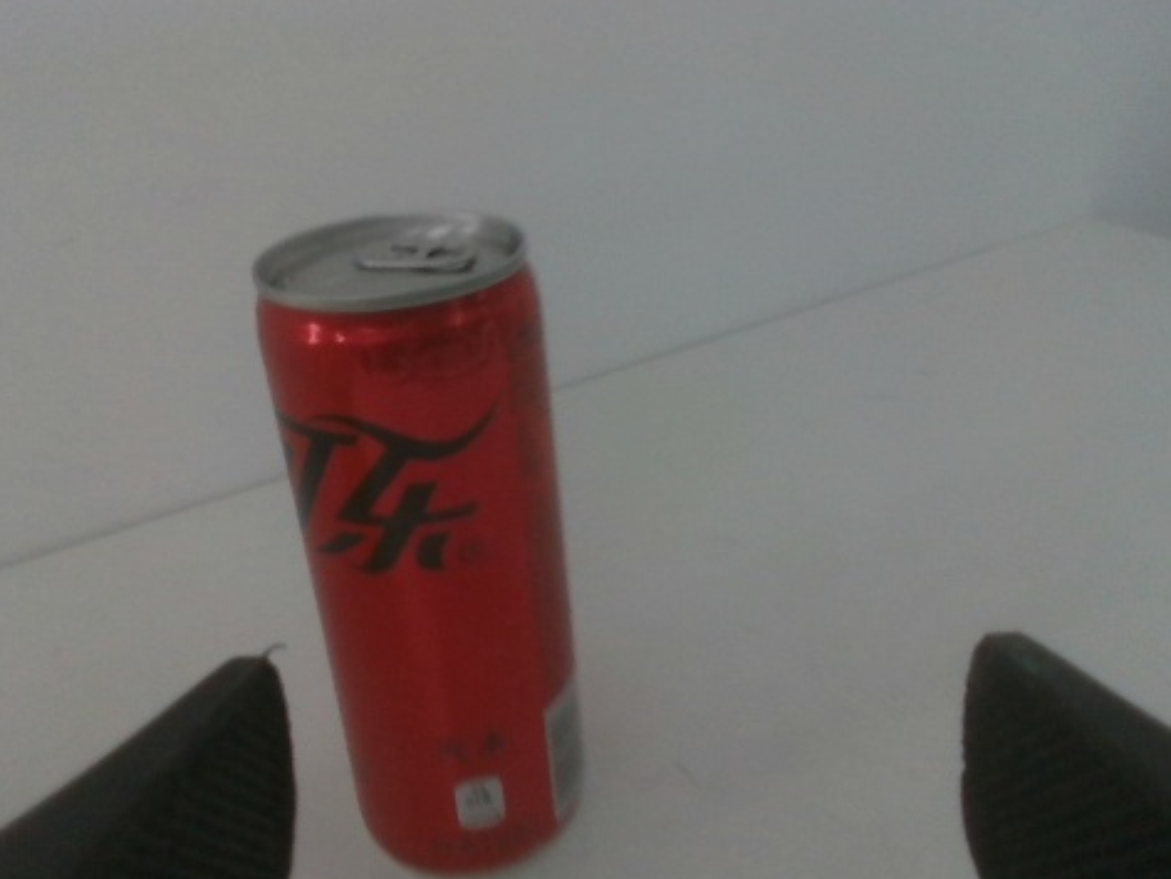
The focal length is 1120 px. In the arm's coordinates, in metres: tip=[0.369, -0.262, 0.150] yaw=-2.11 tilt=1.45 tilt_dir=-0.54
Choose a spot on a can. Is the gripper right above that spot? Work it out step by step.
Can: pixel (429, 531)
Spot straight below the gripper: below the image
Error right in the image ≈ -0.035 m
Error up in the image ≈ 0.092 m
Image right, in the arm's axes = (cos(yaw), sin(yaw)) = (cos(-2.11), sin(-2.11)) = (-0.513, -0.858)
Image up, in the arm's axes = (-sin(yaw), cos(yaw)) = (0.858, -0.513)
Move = error right × image right + error up × image up = -0.035 × (-0.513, -0.858) + 0.092 × (0.858, -0.513) = (0.097, -0.017) m
Target = tip + move = (0.369, -0.262) + (0.097, -0.017) = (0.466, -0.279) m
Length of the move = √(0.097² + (-0.017)²) = 0.098 m
Lined up (within 0.02 m)? 0.098 ≥ 0.02, so no
